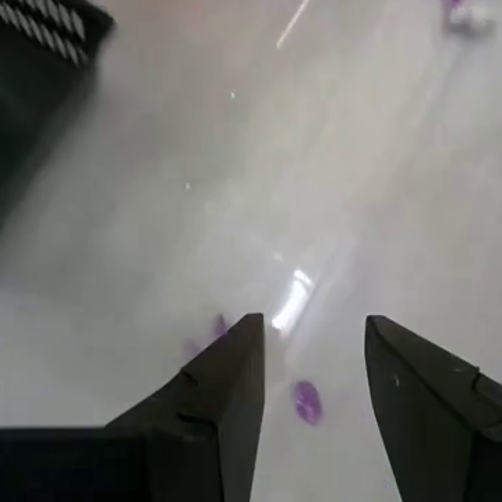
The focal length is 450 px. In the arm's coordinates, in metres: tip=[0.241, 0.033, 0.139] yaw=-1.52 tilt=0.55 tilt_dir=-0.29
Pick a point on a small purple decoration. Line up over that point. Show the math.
Small purple decoration: at (307, 402)
Spot straight below the gripper: (241, 332)
Error right in the image ≈ 0.038 m
Error up in the image ≈ -0.040 m
Image right, in the arm's axes = (cos(yaw), sin(yaw)) = (cos(-1.52), sin(-1.52)) = (0.051, -0.999)
Image up, in the arm's axes = (-sin(yaw), cos(yaw)) = (0.999, 0.051)
Move = error right * image right + error up * image up = 0.038 * (0.051, -0.999) + (-0.040) * (0.999, 0.051) = (-0.038, -0.040) m
New position = tip + move = (0.241, 0.033) + (-0.038, -0.040) = (0.203, -0.007) m
Length of the move = sqrt((-0.038)^2 + (-0.040)^2) = 0.055 m
Lined up before the move (within 0.02 m)? 0.055 >= 0.02, so no
